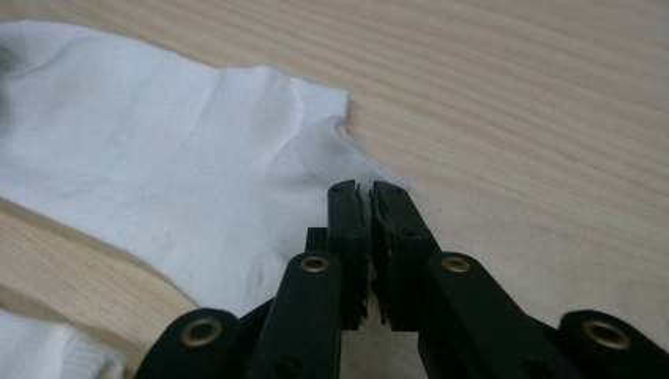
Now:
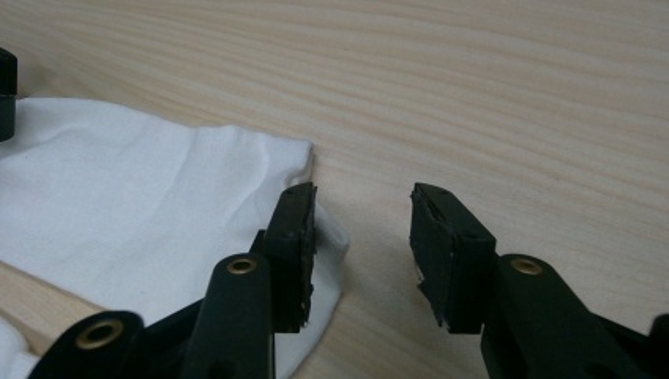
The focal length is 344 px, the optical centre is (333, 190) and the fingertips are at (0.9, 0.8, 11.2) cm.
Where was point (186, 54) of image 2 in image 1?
[190, 2]
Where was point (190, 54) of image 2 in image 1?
[194, 3]
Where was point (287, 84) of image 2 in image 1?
[302, 45]
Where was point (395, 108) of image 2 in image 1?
[415, 79]
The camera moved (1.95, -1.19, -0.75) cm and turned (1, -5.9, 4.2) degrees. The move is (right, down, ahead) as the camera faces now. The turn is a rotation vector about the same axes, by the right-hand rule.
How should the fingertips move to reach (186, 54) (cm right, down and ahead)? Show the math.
In image 1: (190, 2)
Lens distortion: small
Corrected for the turn = (190, 2) rotated by (-1, 5.9, -4.2) degrees = (219, 26)
Disparity in x = 219 - 186 = 33 px
Pixels from centre = 219 - 333 = -114 px
Depth = (focal length × move right - pixels from centre × move ahead) / disparity = (344 × 1.95 - (-114) × (-0.75)) / 33 = (670.8 - 85.5) / 33 = 585.3 / 33 = 17.7 cm
Right of the camera = (x - centre x) × depth / focal length = (186 - 333) × 17.7 / 344 = -7.6 cm
Down from the camera = (y - centre y) × depth / focal length = (54 - 190) × 17.7 / 344 = -7.0 cm
From the fingertips = (right, down, depth) - fingertips = (-7.6, -7.0, 17.7) - (0.9, 0.8, 11.2) = (-8.5, -7.8, 6.5) cm
Between the fingers? no
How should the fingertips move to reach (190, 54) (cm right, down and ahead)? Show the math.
In image 1: (194, 3)
Lens distortion: small
Corrected for the turn = (194, 3) rotated by (-1, 5.9, -4.2) degrees = (222, 26)
Disparity in x = 222 - 190 = 32 px
Pixels from centre = 222 - 333 = -111 px
Depth = (focal length × move right - pixels from centre × move ahead) / disparity = (344 × 1.95 - (-111) × (-0.75)) / 32 = (670.8 - 83.25) / 32 = 587.55 / 32 = 18.4 cm
Right of the camera = (x - centre x) × depth / focal length = (190 - 333) × 18.4 / 344 = -7.6 cm
Down from the camera = (y - centre y) × depth / focal length = (54 - 190) × 18.4 / 344 = -7.3 cm
From the fingertips = (right, down, depth) - fingertips = (-7.6, -7.3, 18.4) - (0.9, 0.8, 11.2) = (-8.5, -8.1, 7.2) cm
Between the fingers? no
